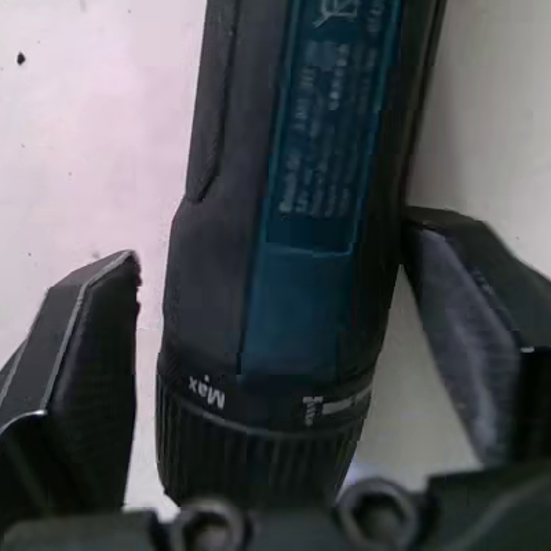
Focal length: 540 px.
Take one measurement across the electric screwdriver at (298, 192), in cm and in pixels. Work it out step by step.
Physical size ≈ 3.4 cm
Edges: (187, 176), (400, 208)
Size in pixels = √((400 − 187)² + (208 − 176)²) = 215 px
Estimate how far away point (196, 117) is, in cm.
8.6
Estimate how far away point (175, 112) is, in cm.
10.6
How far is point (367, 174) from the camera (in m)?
0.077
